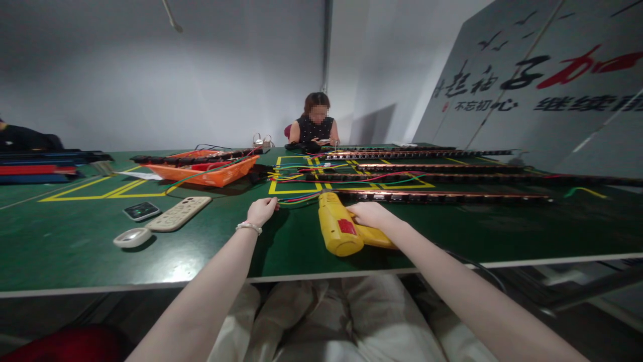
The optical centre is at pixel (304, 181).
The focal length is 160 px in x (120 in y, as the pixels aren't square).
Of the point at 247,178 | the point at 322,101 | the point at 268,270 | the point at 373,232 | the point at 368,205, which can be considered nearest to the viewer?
the point at 268,270

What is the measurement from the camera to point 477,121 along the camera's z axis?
1.08 meters

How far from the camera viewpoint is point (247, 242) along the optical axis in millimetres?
308

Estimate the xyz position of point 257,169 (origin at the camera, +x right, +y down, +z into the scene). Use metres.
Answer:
(-0.208, -0.072, 0.715)

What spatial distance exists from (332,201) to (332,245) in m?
0.15

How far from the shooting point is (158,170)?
660 millimetres

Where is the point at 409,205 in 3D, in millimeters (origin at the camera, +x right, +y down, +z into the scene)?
(318, 95, 485)

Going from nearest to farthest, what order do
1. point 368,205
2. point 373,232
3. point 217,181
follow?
point 373,232 → point 368,205 → point 217,181

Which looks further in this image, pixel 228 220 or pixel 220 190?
pixel 220 190

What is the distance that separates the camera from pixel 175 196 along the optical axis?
546 millimetres

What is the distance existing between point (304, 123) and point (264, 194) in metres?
1.03

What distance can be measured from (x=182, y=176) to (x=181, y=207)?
0.845ft

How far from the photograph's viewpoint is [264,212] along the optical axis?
0.40 metres

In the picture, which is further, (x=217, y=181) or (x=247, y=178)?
(x=247, y=178)

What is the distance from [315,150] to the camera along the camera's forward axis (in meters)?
1.07

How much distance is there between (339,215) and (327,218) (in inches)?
1.13

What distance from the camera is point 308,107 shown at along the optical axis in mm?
1178

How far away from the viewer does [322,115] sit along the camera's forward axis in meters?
1.20

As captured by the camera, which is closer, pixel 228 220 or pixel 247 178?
pixel 228 220

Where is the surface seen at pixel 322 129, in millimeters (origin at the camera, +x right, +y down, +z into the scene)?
(150, -582, 1349)

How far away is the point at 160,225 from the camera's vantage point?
0.39 m

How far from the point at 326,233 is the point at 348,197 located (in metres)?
0.23

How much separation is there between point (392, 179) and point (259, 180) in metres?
0.53
